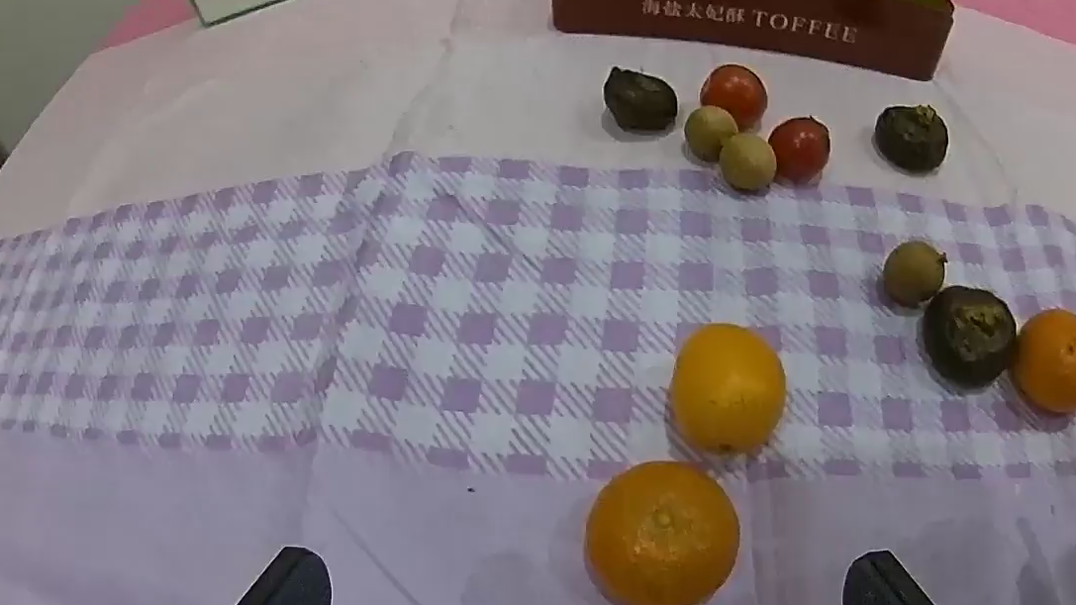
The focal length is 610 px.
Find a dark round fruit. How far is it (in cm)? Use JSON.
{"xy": [969, 332], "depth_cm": 18.3}
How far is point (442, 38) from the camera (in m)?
0.312
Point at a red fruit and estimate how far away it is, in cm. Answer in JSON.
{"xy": [738, 90], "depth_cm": 24.2}
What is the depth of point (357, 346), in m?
0.201
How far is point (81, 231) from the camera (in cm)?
25.5
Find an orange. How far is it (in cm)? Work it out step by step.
Location: (661, 528)
Opposite edges: (585, 538), (738, 538)
Size in the image = 738 - 585 = 153 px
Real size ≈ 4.0 cm
Depth = focal length * real size / size in the image = 610 * 4.0 / 153 = 15.9 cm
